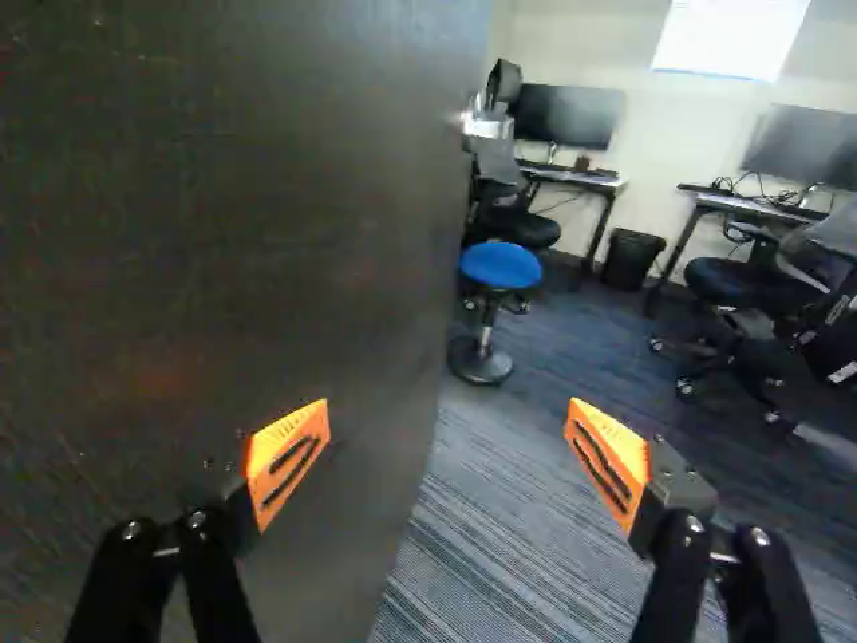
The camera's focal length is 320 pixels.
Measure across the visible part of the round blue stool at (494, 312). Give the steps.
Actual size ≈ 59.0 cm
Opposite edges: (484, 384), (504, 243)
Size in the image = √((504 - 484)² + (384 - 243)²) = 142 px
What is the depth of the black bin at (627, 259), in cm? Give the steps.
Actual size ≈ 31.4 cm
Opposite edges: (609, 255), (651, 266)
Size in the image = √((651 - 609)² + (266 - 255)²) = 43 px
Distance from the camera = focal length × actual size / size in the image = 320 × 31.4 / 43 = 233.7 cm
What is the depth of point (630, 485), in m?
0.122
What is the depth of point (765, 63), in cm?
173.6
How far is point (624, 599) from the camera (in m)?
0.815
